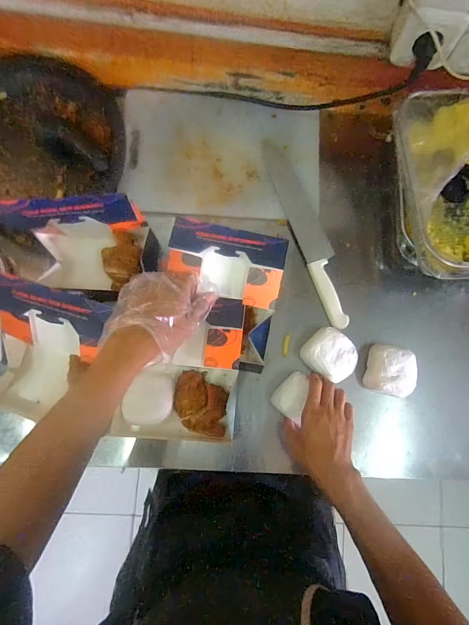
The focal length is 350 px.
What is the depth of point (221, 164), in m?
0.61
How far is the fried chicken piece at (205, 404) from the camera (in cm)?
54.7
